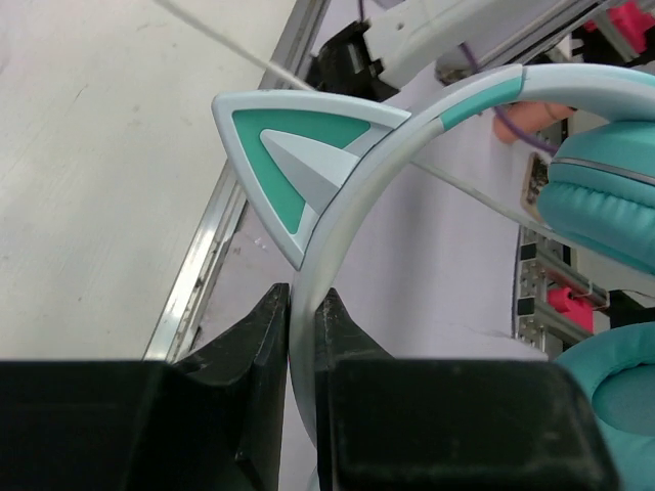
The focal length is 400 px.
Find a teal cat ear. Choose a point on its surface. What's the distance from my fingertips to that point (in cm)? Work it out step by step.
Where the fingertips would meet: pixel (305, 294), depth ~ 14.9 cm
Teal cat ear: pixel (294, 143), depth ~ 10.7 cm
Forward = object depth - fingertip depth = 10.7 - 14.9 = -4.2 cm
Right of the fingertips ~ -0.2 cm
Down from the fingertips ~ -4.5 cm
Distance = sqrt(forward**2 + right**2 + down**2) = sqrt((-4.2)**2 + (-0.2)**2 + (-4.5)**2) = 6.2 cm
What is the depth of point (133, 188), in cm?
39.8
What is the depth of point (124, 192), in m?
0.393
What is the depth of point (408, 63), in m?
0.399
